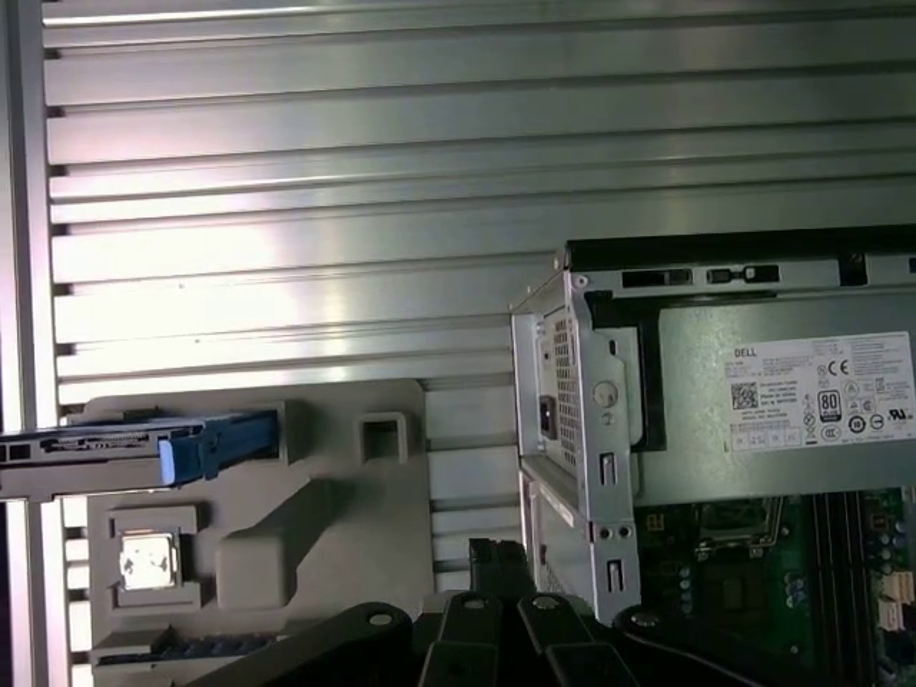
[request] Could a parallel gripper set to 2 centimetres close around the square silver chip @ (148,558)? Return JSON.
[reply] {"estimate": false}
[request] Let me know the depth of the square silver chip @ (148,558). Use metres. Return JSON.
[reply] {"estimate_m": 0.344}
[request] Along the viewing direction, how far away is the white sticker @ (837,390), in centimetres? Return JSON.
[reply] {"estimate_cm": 22.1}
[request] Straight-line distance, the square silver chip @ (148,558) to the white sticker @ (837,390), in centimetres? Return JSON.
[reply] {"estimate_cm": 37.9}
